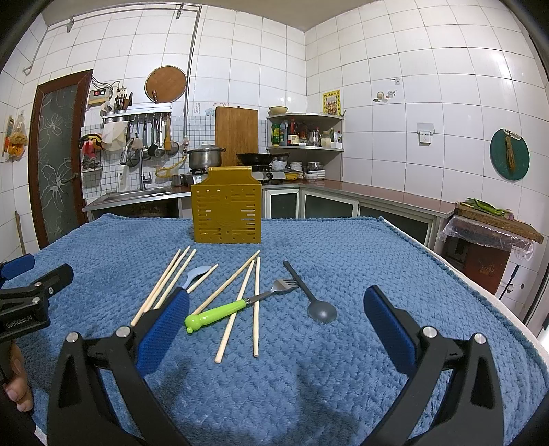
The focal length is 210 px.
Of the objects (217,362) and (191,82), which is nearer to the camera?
(217,362)

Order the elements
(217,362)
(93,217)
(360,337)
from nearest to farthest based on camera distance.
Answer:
(217,362), (360,337), (93,217)

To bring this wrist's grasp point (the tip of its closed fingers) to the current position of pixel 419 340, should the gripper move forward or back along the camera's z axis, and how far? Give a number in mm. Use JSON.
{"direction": "back", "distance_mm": 72}

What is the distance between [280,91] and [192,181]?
4.723 feet

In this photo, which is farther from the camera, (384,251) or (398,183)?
(398,183)

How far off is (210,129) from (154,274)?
5.465ft

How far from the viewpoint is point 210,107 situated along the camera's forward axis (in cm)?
158.6

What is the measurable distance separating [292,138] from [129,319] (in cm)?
191.6

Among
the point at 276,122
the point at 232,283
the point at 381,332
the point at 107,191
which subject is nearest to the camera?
the point at 381,332

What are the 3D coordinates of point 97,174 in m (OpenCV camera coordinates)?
(-1.416, -0.402, 1.200)

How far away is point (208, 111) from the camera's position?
158.8cm

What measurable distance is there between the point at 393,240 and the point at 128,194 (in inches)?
59.58

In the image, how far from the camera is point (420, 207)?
859 millimetres

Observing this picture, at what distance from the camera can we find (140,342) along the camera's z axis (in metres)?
0.057

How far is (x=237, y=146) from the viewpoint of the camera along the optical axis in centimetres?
180.8

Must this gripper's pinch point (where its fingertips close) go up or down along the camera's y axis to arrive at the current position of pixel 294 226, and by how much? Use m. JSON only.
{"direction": "up", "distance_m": 0.033}

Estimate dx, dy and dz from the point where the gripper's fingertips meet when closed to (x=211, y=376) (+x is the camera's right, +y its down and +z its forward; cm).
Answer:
(-5.9, 10.2, 2.2)

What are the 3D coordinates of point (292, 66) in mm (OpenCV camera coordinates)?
(198, -1795, 1895)

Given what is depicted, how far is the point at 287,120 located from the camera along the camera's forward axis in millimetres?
1854

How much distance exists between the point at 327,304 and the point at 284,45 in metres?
2.622

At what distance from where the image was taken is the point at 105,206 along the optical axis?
89.0 centimetres

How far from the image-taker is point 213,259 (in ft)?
1.247

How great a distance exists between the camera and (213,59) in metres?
1.440

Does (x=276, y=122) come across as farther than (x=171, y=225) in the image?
Yes

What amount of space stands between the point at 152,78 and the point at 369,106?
1.868 m

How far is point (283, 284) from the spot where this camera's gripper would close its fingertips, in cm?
17.3

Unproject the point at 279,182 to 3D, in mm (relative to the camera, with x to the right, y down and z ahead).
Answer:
(29, -325, 1592)
